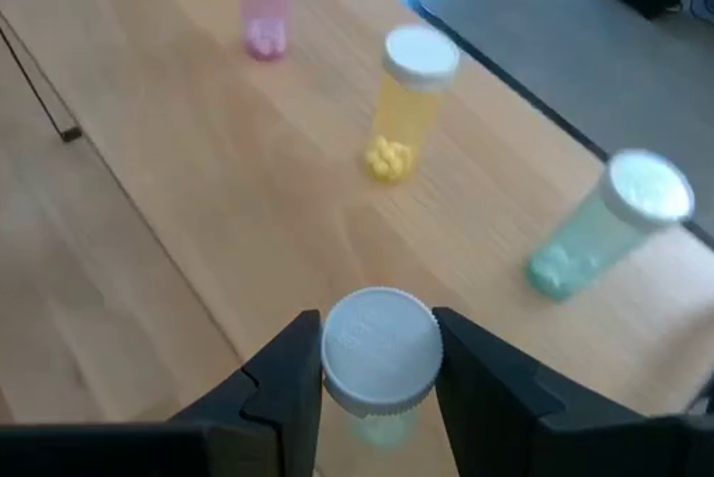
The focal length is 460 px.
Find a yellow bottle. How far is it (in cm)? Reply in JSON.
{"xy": [420, 59], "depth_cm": 15.4}
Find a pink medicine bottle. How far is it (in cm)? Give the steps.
Pixel: (255, 16)
Endpoints: (245, 28), (287, 28)
Size in pixels = 287 - 245 = 42 px
True size: about 2.1 cm
Depth = focal length * true size / size in pixels = 460 * 2.1 / 42 = 23.0 cm
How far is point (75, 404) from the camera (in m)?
0.278
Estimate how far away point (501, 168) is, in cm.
21.7
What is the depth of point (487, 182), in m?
0.211
